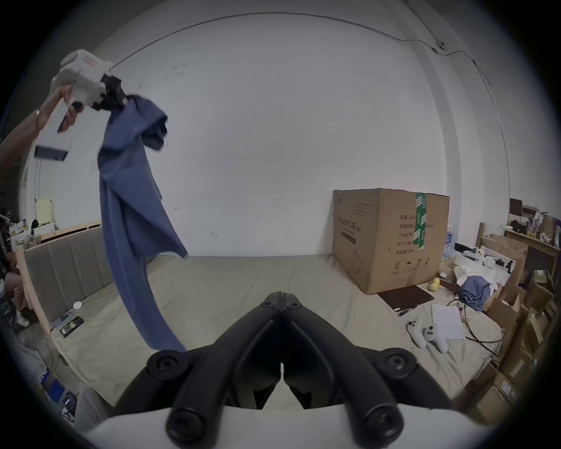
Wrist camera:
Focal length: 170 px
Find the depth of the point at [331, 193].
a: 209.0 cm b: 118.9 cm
b
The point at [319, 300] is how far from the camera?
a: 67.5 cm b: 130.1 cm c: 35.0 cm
a
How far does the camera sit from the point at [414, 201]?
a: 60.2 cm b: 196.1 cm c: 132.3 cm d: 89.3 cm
a
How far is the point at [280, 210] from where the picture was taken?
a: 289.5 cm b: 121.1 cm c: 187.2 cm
b
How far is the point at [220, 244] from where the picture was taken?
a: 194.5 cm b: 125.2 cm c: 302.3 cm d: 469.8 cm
b
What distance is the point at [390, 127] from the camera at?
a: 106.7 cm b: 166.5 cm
a
